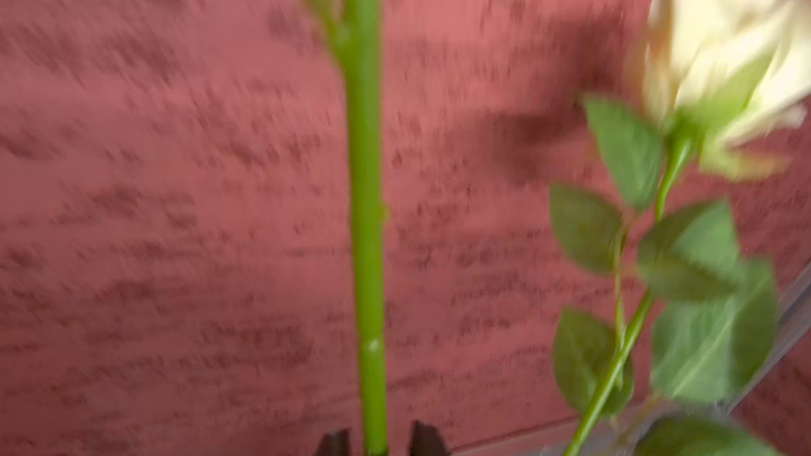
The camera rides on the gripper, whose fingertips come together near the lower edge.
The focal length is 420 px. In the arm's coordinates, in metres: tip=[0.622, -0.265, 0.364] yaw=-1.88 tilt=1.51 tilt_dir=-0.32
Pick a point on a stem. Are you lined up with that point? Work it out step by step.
Stem: pixel (358, 69)
Where the gripper would land if lowered straight down: (380, 448)
Gap right in the image ≈ -0.016 m
Gap up in the image ≈ 0.005 m
Image right, in the arm's axes = (cos(yaw), sin(yaw)) = (cos(-1.88), sin(-1.88)) = (-0.304, -0.953)
Image up, in the arm's axes = (-sin(yaw), cos(yaw)) = (0.953, -0.304)
Move = gap right × image right + gap up × image up = -0.016 × (-0.304, -0.953) + 0.005 × (0.953, -0.304) = (0.010, 0.014) m
Goal = tip + move = (0.622, -0.265) + (0.010, 0.014) = (0.632, -0.251) m
Distance to move = √(0.010² + 0.014²) = 0.017 m
Lined up (within 0.02 m)? 0.017 < 0.02, so yes
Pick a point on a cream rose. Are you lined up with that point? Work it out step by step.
Cream rose: pixel (740, 49)
Where the gripper would land if lowered straight down: (380, 448)
Gap right in the image ≈ 0.119 m
Gap up in the image ≈ 0.102 m
Image right, in the arm's axes = (cos(yaw), sin(yaw)) = (cos(-1.88), sin(-1.88)) = (-0.304, -0.953)
Image up, in the arm's axes = (-sin(yaw), cos(yaw)) = (0.953, -0.304)
Move = gap right × image right + gap up × image up = 0.119 × (-0.304, -0.953) + 0.102 × (0.953, -0.304) = (0.061, -0.144) m
Goal = tip + move = (0.622, -0.265) + (0.061, -0.144) = (0.683, -0.409) m
Distance to move = √(0.061² + (-0.144)²) = 0.156 m
Lined up (within 0.02 m)? 0.156 ≥ 0.02, so no
